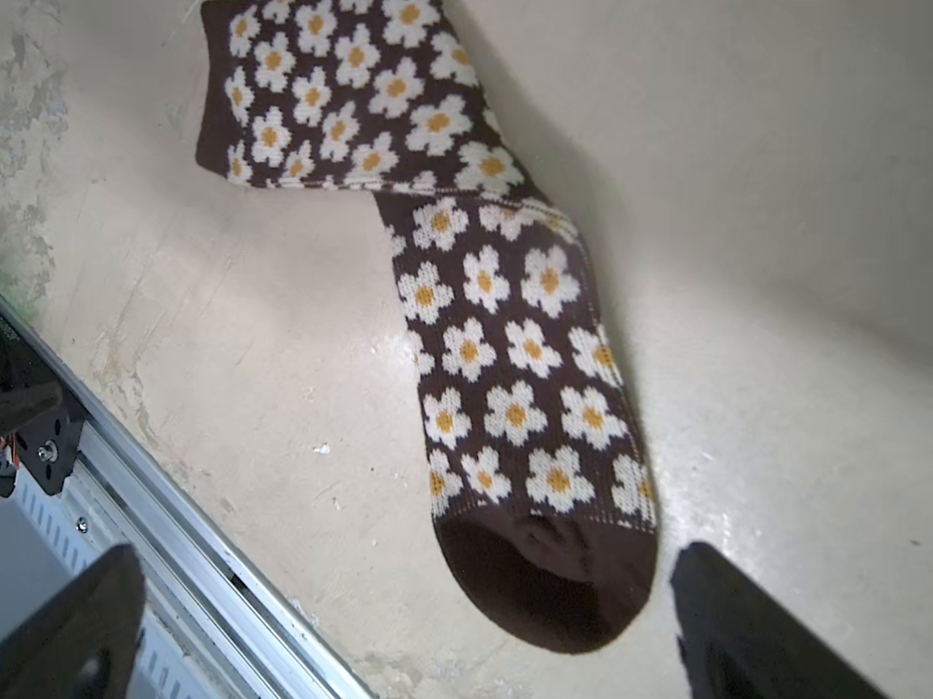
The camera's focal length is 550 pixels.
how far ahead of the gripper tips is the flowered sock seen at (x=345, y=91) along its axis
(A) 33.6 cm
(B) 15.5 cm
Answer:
B
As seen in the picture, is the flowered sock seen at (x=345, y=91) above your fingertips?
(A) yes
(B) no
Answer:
A
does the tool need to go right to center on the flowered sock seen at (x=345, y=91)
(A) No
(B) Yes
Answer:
A
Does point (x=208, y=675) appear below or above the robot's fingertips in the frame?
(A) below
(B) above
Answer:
A
